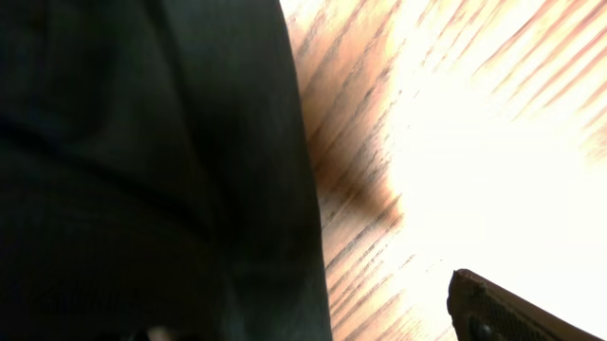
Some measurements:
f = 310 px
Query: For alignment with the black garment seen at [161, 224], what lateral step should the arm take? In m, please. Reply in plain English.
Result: 0.047 m left.
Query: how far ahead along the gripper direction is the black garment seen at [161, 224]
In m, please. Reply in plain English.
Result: About 0.015 m.
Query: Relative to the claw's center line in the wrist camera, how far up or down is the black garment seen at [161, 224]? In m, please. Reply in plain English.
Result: 0.010 m up in the wrist view.
